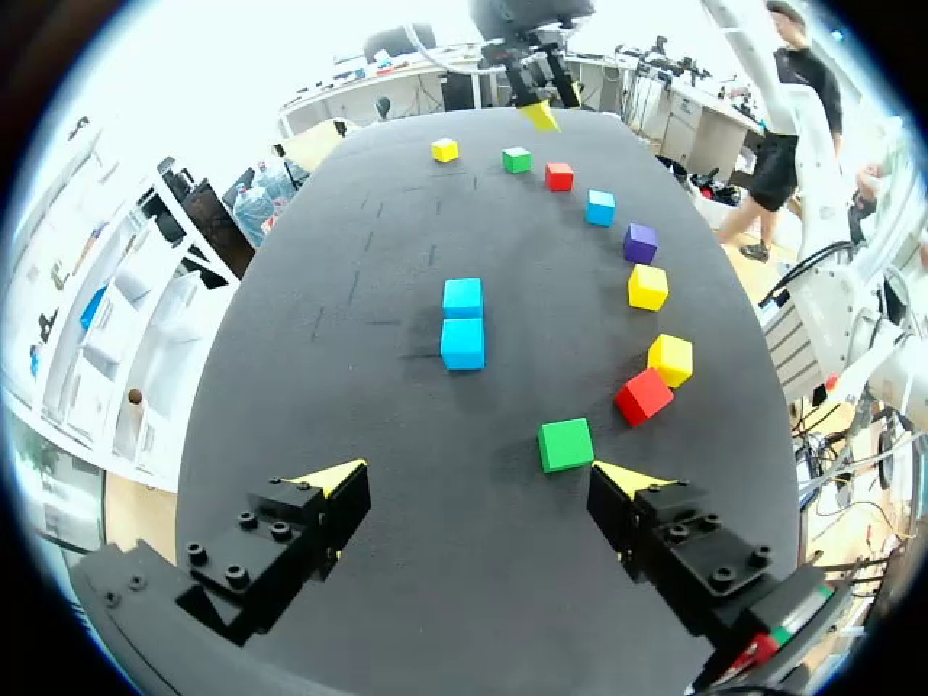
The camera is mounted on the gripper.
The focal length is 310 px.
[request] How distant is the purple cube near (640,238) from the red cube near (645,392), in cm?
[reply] Around 16.9cm
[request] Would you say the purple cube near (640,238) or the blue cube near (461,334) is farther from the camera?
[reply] The purple cube
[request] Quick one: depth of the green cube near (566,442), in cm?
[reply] Around 18.5cm
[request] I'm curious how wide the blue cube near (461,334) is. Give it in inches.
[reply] Around 1.3in
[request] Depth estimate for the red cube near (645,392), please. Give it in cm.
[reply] Around 19.4cm
